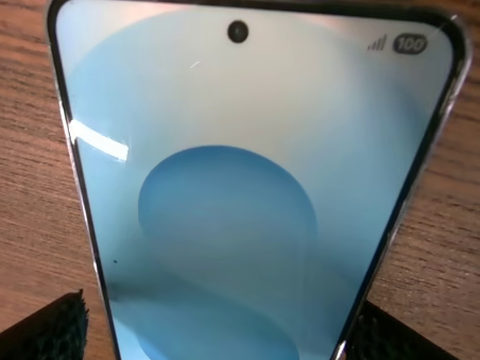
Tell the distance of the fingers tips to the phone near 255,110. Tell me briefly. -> From the end effector fingertips to the phone near 255,110 it is 6 centimeters.
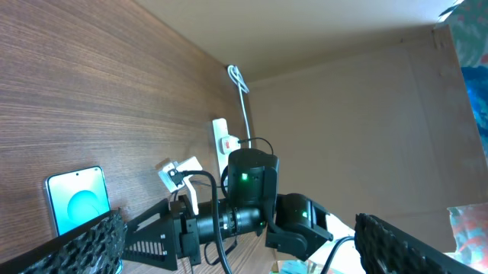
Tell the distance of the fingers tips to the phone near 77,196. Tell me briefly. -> From the end effector fingertips to the phone near 77,196 it is 28 centimeters.
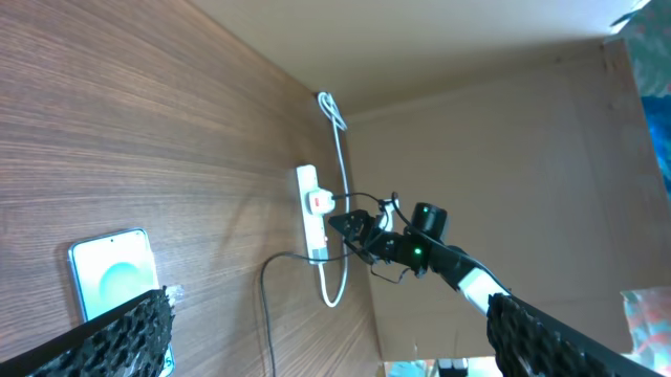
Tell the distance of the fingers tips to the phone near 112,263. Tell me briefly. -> From the end effector fingertips to the phone near 112,263 it is 28 centimeters.
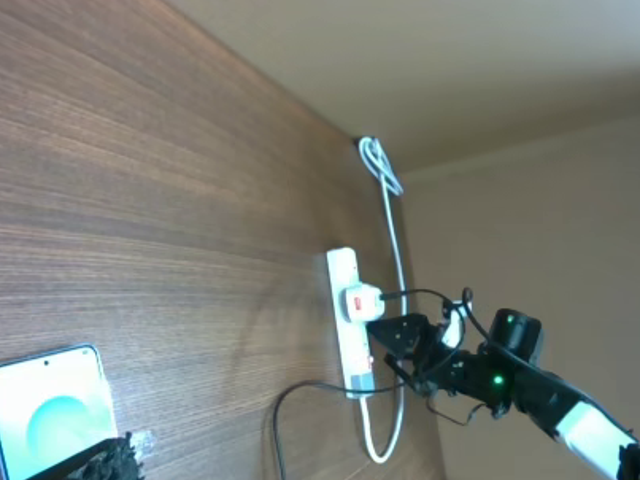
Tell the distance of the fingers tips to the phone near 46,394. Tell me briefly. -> From the end effector fingertips to the phone near 46,394 it is 28 centimeters.
